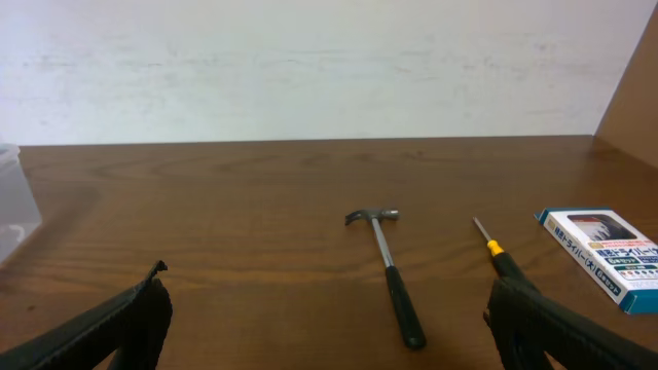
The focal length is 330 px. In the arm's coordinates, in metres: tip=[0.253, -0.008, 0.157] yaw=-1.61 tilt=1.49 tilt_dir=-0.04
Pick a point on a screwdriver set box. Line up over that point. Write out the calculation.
Screwdriver set box: pixel (615, 253)
Where the gripper would land: below the image
Error right in the image ≈ 0.278 m
Error up in the image ≈ 0.186 m
Image right, in the arm's axes = (cos(yaw), sin(yaw)) = (cos(-1.61), sin(-1.61)) = (-0.039, -0.999)
Image up, in the arm's axes = (-sin(yaw), cos(yaw)) = (0.999, -0.039)
Move = error right * image right + error up * image up = 0.278 * (-0.039, -0.999) + 0.186 * (0.999, -0.039) = (0.175, -0.285) m
New position = tip + move = (0.253, -0.008) + (0.175, -0.285) = (0.428, -0.293) m
Length of the move = sqrt(0.175^2 + (-0.285)^2) = 0.334 m
Already lined up (within 0.02 m)? 0.334 >= 0.02, so no
